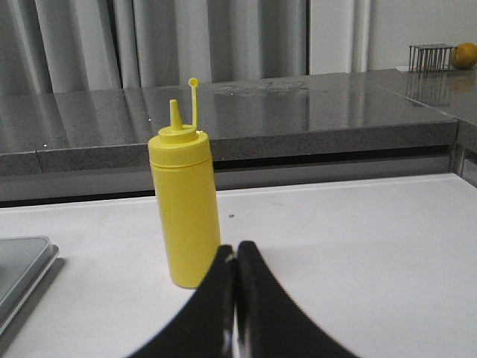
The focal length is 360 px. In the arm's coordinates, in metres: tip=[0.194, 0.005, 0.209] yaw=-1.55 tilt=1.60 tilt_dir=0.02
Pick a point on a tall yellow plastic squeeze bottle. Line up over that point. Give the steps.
Tall yellow plastic squeeze bottle: at (179, 149)
Spot straight below the gripper: below the image
Offset right in the image ~ -0.056 m
Offset up in the image ~ 0.221 m
Image right, in the arm's axes = (cos(yaw), sin(yaw)) = (cos(-1.55), sin(-1.55)) = (0.021, -1.000)
Image up, in the arm's axes = (-sin(yaw), cos(yaw)) = (1.000, 0.021)
Move = offset right * image right + offset up * image up = -0.056 * (0.021, -1.000) + 0.221 * (1.000, 0.021) = (0.220, 0.061) m
Target = tip + move = (0.194, 0.005) + (0.220, 0.061) = (0.414, 0.066) m
Length of the move = sqrt(0.220**2 + 0.061**2) = 0.228 m
Lined up to begin with (within 0.02 m)? 0.228 >= 0.02, so no
